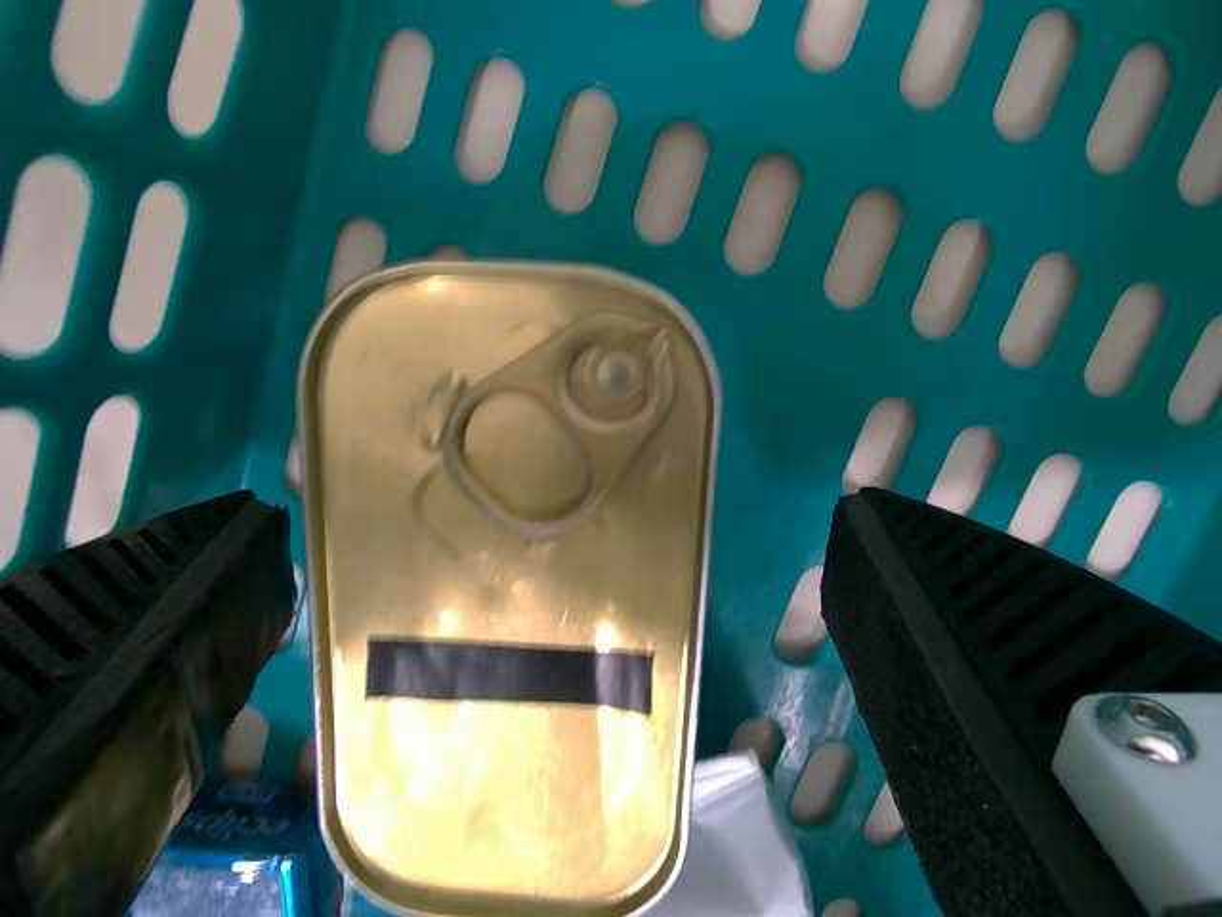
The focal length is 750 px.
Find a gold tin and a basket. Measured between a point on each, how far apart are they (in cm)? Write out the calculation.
Gold tin: at (510, 419), depth: about 9.9 cm
Basket: at (930, 220), depth: about 14.0 cm
Offset across the image: about 8.3 cm
Depth offset = 14.0 - 9.9 = 4.1 cm
Distance = sqrt(offset across the image^2 + depth offset^2) = sqrt(8.3^2 + 4.1^2) = 9.3 cm
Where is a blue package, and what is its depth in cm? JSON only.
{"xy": [243, 854], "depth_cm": 15.2}
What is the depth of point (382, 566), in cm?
10.3
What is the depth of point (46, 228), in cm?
9.5
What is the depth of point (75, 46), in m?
0.09
